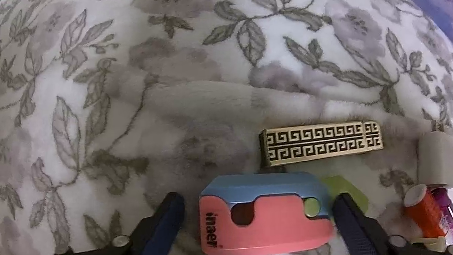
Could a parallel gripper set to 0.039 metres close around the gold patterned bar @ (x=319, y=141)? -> yep
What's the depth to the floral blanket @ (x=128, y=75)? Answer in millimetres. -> 124 millimetres
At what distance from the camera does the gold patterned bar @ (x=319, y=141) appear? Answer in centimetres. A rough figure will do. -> 12 centimetres
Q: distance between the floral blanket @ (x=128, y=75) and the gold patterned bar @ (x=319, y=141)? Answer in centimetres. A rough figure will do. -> 13 centimetres
